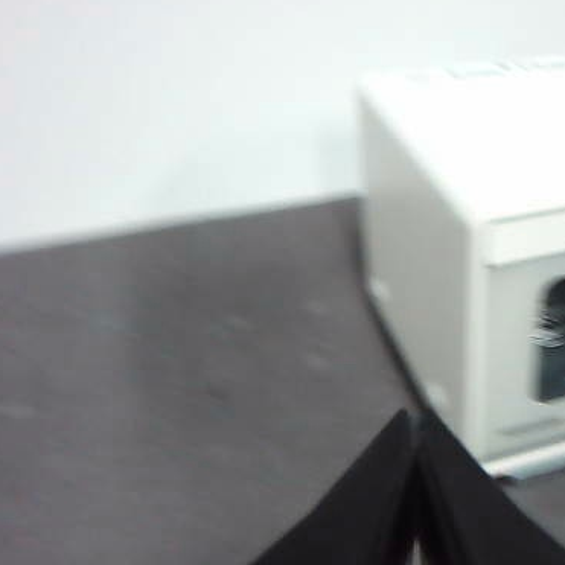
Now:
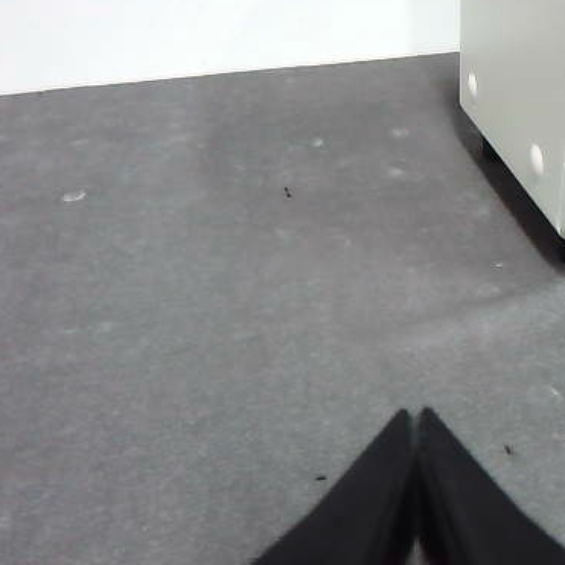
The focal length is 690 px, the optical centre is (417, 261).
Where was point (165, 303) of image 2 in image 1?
[104, 553]
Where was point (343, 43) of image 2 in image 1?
[260, 195]
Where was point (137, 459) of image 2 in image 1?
out of view
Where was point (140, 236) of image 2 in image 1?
[75, 465]
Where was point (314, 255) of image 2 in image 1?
[241, 478]
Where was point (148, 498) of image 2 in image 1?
out of view
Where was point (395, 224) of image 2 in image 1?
[315, 433]
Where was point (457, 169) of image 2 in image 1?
[370, 356]
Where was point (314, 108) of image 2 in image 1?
[235, 277]
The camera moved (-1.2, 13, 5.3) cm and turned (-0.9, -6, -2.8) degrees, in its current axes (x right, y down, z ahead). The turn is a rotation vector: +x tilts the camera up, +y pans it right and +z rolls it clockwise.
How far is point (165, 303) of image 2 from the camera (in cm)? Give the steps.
Match in image 1: (104, 553)
Lens distortion: small
Corrected for the turn = (104, 553) rotated by (0.9, 6, 2.8) degrees = (176, 515)
Shift in y = 515 − 303 = 212 px
Pixels from centre = 515 − 261 = 254 px
Depth = (focal length × move down − pixels from centre × move ahead) ÷ shift = (690 × 13 − 254 × 5.3) ÷ 212 = (8970 − 1346.2) ÷ 212 = 7623.8 ÷ 212 = 36.0 cm
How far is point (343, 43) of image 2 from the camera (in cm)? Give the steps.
Match in image 1: (260, 195)
Lens distortion: small
Corrected for the turn = (260, 195) rotated by (0.9, 6, 2.8) degrees = (338, 180)
Shift in y = 180 − 43 = 137 px
Pixels from centre = 180 − 261 = -81 px
Depth = (focal length × move down − pixels from centre × move ahead) ÷ shift = (690 × 13 − (-81) × 5.3) ÷ 137 = (8970 − (-429.3)) ÷ 137 = 9399.3 ÷ 137 = 68.6 cm
